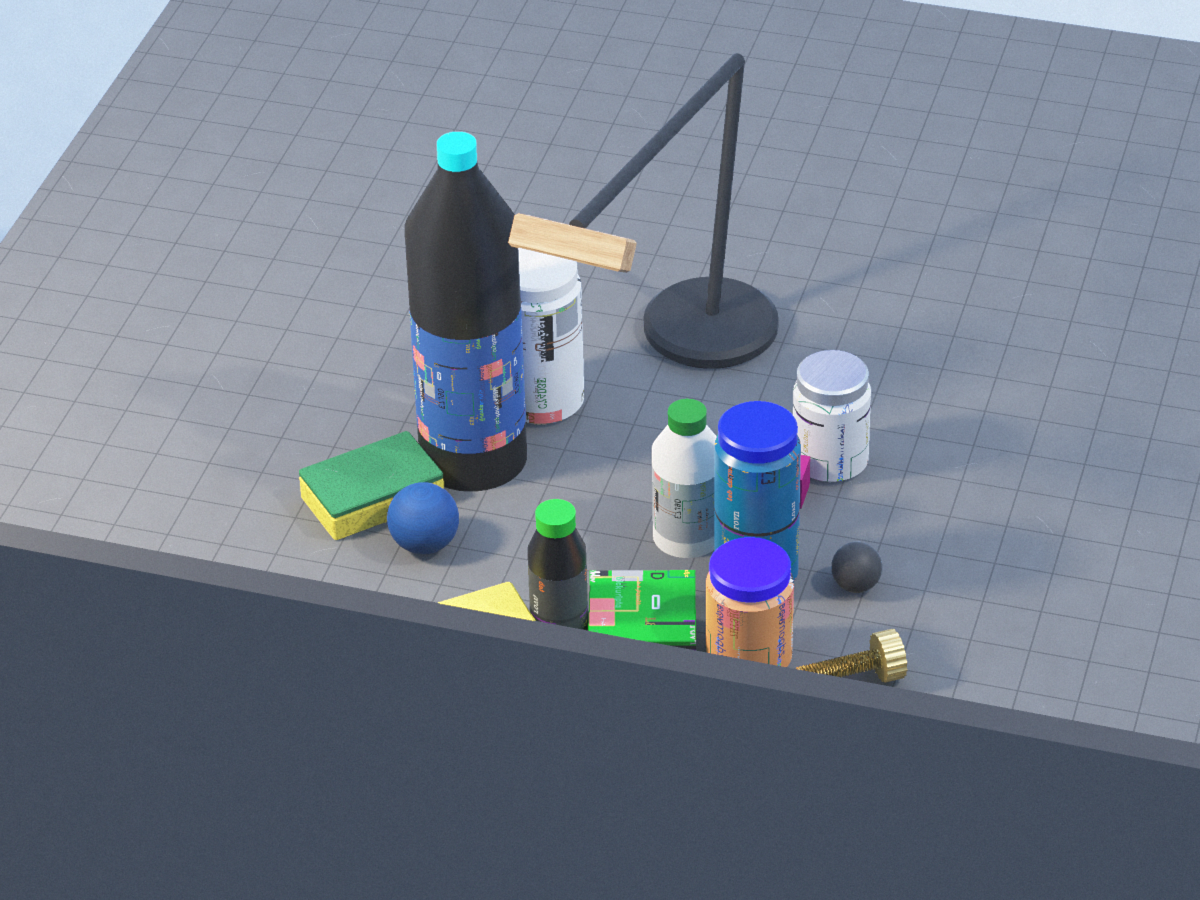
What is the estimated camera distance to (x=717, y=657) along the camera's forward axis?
2140mm

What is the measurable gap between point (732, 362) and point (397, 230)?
355mm

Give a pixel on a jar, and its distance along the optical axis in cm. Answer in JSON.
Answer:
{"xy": [551, 337], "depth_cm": 293.9}

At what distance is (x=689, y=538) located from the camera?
285.9 cm

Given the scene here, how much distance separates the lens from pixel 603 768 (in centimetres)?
220.1

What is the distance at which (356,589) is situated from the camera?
86.29 inches

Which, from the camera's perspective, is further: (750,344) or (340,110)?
(340,110)

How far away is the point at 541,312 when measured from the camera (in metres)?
2.921

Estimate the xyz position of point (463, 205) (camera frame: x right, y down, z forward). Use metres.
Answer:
(-0.104, -0.187, 2.782)

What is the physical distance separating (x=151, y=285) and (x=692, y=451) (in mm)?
594

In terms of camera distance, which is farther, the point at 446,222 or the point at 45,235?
the point at 45,235

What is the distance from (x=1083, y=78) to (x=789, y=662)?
0.849m

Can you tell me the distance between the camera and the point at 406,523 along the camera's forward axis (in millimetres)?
2845

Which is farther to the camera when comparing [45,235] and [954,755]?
[45,235]

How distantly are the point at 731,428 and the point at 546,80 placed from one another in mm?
732

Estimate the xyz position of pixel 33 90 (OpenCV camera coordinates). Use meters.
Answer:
(-0.731, -0.464, 4.702)

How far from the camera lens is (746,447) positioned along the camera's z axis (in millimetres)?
2737

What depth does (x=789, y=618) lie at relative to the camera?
107.71 inches
